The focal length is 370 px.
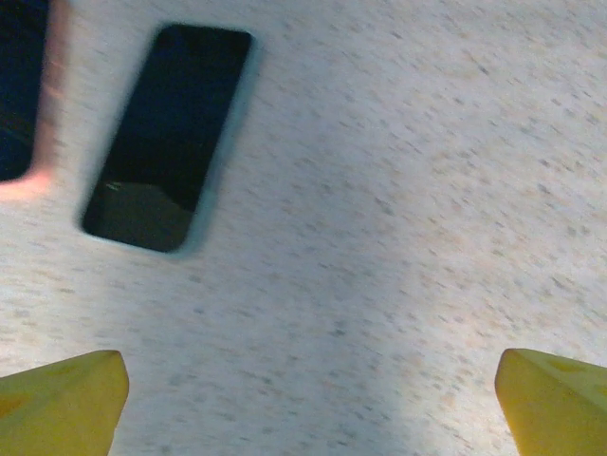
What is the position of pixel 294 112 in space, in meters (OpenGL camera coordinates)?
(-0.006, 0.072, -0.226)

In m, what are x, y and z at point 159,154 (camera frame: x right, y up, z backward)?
(-0.085, 0.045, -0.217)

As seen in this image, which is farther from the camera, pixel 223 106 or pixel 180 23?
pixel 180 23

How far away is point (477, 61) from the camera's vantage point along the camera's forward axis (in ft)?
0.736

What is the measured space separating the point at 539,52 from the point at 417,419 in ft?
0.724

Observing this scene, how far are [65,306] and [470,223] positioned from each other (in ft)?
0.744

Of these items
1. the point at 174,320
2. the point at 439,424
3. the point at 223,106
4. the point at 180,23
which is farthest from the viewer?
the point at 180,23

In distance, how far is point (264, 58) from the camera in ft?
0.783

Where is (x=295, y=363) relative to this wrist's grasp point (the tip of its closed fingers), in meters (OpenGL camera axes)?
(-0.006, -0.031, -0.093)

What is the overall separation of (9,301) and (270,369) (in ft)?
0.509

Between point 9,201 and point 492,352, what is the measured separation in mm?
288

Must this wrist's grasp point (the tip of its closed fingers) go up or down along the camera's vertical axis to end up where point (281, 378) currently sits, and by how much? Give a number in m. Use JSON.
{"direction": "down", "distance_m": 0.039}

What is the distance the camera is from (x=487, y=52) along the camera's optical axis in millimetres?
225

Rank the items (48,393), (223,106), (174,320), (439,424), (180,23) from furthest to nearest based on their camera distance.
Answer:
(180,23) → (223,106) → (174,320) → (439,424) → (48,393)

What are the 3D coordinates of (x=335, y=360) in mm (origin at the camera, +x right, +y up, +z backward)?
(15, -64, -185)

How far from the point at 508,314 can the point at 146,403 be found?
18.8cm

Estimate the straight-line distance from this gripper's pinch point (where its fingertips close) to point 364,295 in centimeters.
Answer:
10.3

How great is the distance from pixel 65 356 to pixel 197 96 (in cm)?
16.4

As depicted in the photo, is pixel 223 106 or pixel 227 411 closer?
pixel 227 411

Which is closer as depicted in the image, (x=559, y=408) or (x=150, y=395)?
(x=559, y=408)

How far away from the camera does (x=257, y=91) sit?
9.14 inches

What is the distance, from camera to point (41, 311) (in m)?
0.206

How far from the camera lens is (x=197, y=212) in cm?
21.0

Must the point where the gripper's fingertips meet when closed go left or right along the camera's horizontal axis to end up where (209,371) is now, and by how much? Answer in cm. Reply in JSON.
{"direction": "left", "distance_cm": 5.0}

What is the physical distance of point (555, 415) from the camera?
0.073 metres

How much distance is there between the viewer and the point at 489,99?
21.6 cm

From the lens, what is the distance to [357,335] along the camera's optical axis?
7.37 inches
